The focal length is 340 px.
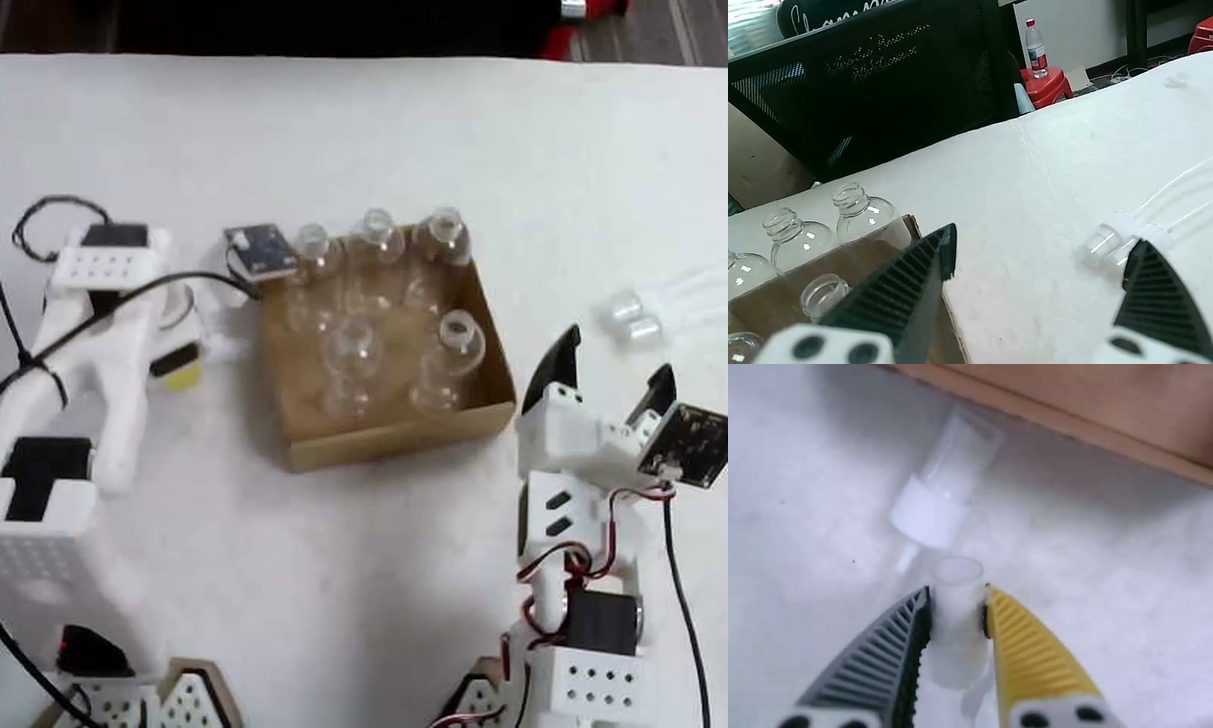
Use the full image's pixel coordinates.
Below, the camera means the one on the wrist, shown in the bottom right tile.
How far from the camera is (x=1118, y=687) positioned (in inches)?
6.53

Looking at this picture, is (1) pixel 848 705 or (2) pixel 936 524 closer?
(1) pixel 848 705

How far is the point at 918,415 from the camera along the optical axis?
0.115 m

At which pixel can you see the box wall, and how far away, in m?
(1107, 409), 0.111 m

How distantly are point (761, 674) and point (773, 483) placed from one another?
0.096m

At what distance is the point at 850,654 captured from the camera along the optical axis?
0.307 ft

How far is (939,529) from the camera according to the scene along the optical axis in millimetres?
129

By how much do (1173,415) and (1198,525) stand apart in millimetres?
45

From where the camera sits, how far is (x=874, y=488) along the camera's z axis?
0.411 ft

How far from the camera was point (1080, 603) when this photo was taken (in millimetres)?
146

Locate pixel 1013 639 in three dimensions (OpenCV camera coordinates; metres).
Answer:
(0.013, 0.028, 0.105)

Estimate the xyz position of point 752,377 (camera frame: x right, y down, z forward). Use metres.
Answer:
(-0.071, -0.055, 0.111)

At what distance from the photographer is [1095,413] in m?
0.111

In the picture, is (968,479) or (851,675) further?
(968,479)

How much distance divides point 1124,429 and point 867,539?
3.92 inches

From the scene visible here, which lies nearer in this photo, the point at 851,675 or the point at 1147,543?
the point at 851,675

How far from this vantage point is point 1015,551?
136mm

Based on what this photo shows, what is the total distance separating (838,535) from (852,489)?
0.066 feet
